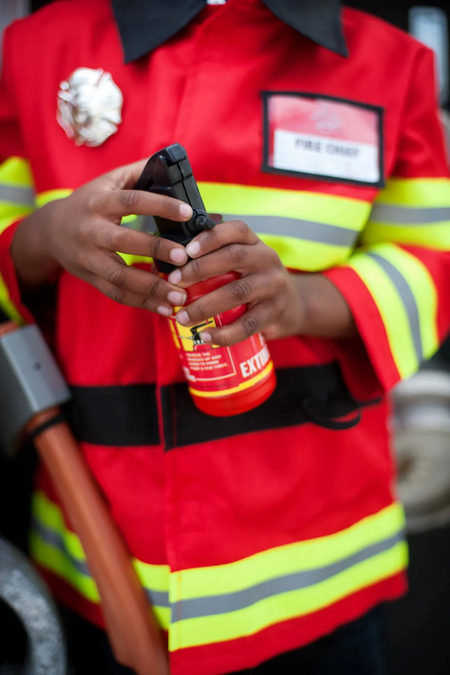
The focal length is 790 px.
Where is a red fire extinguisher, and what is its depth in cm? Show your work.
Location: (196, 356)
Opposite edges: (162, 151), (239, 412)
Size in the image = sqrt((239 - 162)**2 + (412 - 151)**2) = 272 px
Actual size ~ 21.2 cm
Depth = focal length * actual size / size in the image = 790 * 21.2 / 272 = 61.6 cm
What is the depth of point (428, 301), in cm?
74.7
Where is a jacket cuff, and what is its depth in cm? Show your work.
Location: (366, 329)
Opposite edges: (344, 267), (387, 391)
Size in the image = sqrt((387 - 344)**2 + (391 - 267)**2) = 131 px
Actual size ~ 11.9 cm
Depth = focal length * actual size / size in the image = 790 * 11.9 / 131 = 71.8 cm
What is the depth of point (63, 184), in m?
0.701
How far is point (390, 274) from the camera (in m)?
0.727
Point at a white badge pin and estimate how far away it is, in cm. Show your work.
Location: (89, 107)
Opposite edges: (89, 145), (90, 68)
Size in the image = sqrt((90 - 89)**2 + (145 - 68)**2) = 77 px
Actual size ~ 6.7 cm
Depth = focal length * actual size / size in the image = 790 * 6.7 / 77 = 68.7 cm
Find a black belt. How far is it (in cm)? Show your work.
Location: (200, 427)
Opposite edges: (71, 422), (378, 400)
Size in the image = sqrt((378 - 71)**2 + (422 - 400)**2) = 308 px
Actual size ~ 27.9 cm
Depth = focal length * actual size / size in the image = 790 * 27.9 / 308 = 71.6 cm
